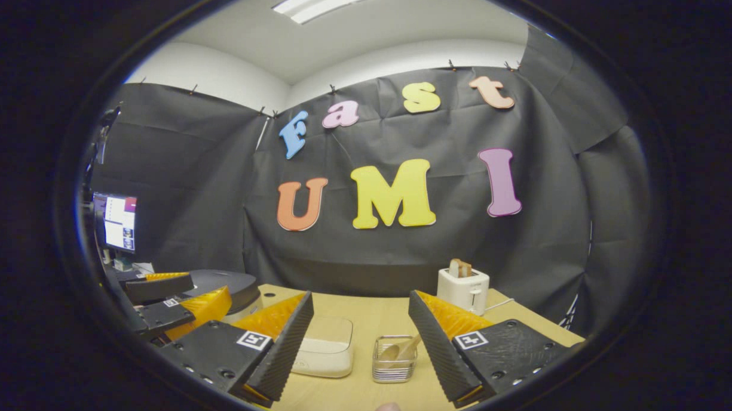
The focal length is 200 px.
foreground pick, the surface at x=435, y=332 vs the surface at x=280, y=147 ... surface at x=435, y=332
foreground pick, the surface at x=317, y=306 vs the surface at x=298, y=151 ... surface at x=317, y=306
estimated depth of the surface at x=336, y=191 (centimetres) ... 94.3
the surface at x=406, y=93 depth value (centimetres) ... 91.6
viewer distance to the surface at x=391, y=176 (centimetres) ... 84.3
